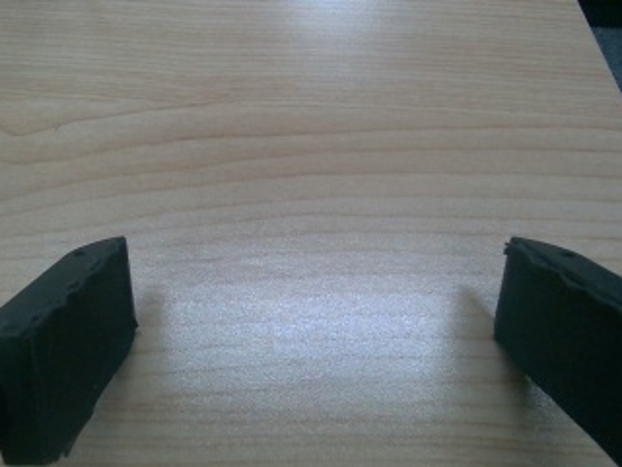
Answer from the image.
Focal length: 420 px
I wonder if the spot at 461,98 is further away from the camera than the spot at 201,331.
yes
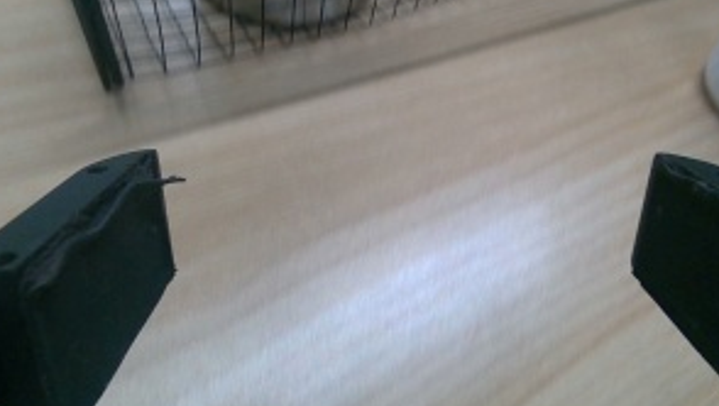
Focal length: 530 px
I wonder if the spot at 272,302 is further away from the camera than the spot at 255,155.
no
